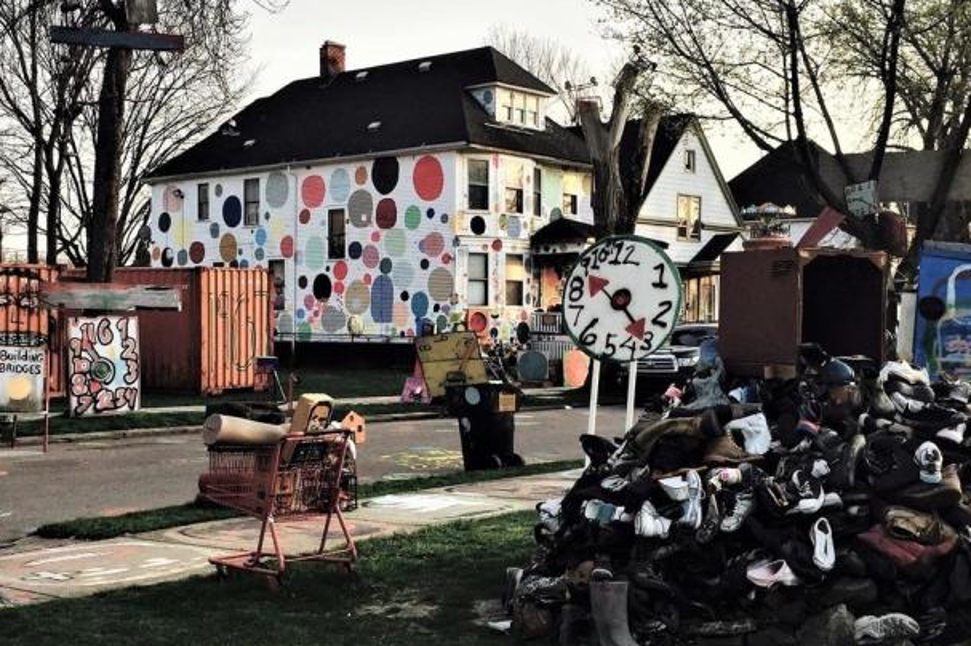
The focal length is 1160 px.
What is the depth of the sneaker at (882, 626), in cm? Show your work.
Edge pixels: (853, 630), (920, 625)
Physical size across the line of sight ≈ 31.2 cm
Size in the image = sqrt((920 - 853)^2 + (630 - 625)^2) = 67 px
Depth = focal length * physical size / size in the image = 1160 * 31.2 / 67 = 540.2 cm
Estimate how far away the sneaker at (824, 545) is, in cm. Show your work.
Edge pixels: (820, 517), (826, 572)
Physical size across the line of sight ≈ 27.4 cm
Size in the image = sqrt((826 - 820)^2 + (572 - 517)^2) = 55 px
Depth = focal length * physical size / size in the image = 1160 * 27.4 / 55 = 577.9 cm
